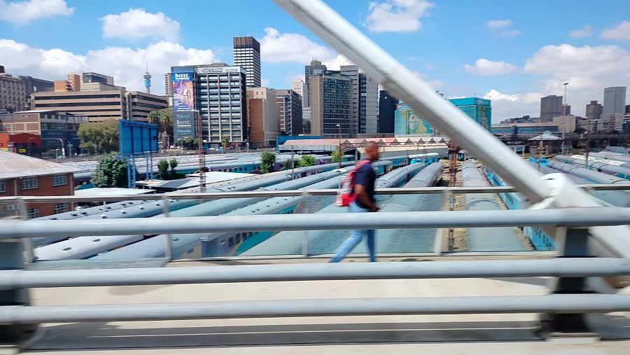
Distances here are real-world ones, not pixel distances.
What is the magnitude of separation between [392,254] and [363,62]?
2.43m

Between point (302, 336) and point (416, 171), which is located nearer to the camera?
point (302, 336)

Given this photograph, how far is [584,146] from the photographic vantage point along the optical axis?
87.3 ft

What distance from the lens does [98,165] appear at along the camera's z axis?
40.9 metres

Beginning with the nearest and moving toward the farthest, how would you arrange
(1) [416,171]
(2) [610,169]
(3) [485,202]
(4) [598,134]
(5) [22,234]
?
(5) [22,234] < (3) [485,202] < (2) [610,169] < (1) [416,171] < (4) [598,134]

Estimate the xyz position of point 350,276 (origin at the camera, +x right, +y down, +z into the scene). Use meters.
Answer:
(0.20, 0.55, 2.41)

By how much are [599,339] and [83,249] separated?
6.29 m

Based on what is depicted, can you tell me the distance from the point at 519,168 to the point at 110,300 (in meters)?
3.01

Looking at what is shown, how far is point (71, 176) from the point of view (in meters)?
27.7

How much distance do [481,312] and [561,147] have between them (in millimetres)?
34253

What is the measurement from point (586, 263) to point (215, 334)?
213 centimetres

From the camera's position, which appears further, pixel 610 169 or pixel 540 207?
pixel 610 169

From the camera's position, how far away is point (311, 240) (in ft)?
15.3

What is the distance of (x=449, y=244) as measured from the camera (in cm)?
453

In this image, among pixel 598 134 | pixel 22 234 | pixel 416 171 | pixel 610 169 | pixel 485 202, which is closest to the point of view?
pixel 22 234

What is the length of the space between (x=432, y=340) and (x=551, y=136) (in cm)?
3604

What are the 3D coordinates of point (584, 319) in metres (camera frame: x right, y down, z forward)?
(1.54, 0.81, 2.49)

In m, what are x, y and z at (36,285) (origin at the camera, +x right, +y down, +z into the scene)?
(-1.51, 0.58, 2.36)

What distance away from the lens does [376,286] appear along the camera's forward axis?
134 inches

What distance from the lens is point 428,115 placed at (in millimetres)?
2619

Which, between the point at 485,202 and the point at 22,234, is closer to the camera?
the point at 22,234

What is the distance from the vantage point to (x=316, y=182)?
23781 millimetres

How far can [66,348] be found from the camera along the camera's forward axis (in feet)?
8.17
